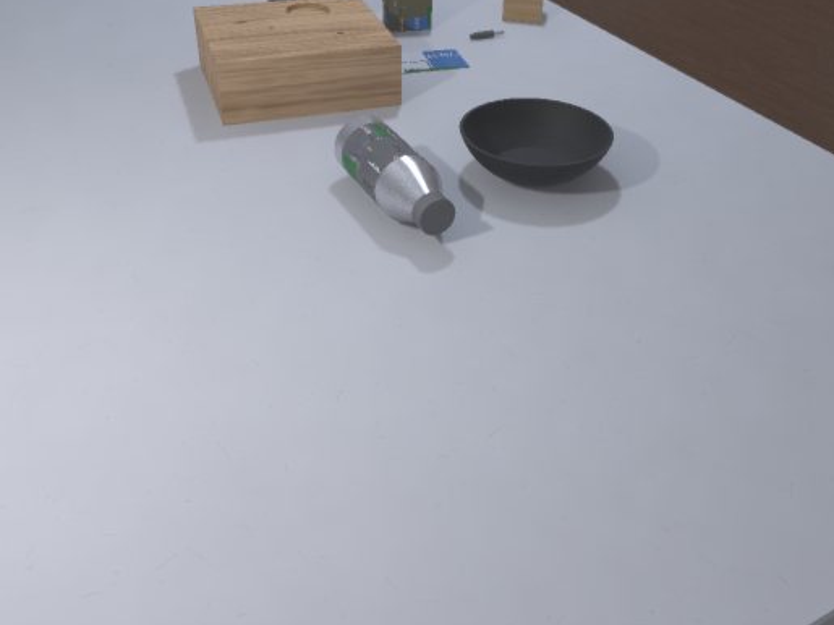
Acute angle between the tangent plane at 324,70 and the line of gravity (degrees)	0 degrees
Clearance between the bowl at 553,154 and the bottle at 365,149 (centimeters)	4.3cm
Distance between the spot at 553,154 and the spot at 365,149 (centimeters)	18.2cm
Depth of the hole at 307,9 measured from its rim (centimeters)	0.6cm
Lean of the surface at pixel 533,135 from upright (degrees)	49 degrees
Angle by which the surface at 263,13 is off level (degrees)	0 degrees
